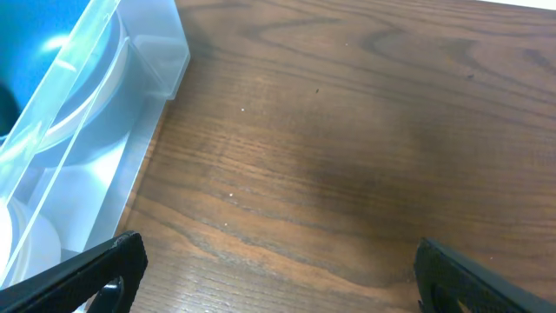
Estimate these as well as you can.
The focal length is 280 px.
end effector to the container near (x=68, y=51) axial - 3.8 inches
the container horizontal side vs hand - Left
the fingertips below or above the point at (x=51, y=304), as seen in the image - Above
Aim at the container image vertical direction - Up
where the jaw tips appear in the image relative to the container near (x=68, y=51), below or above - Below
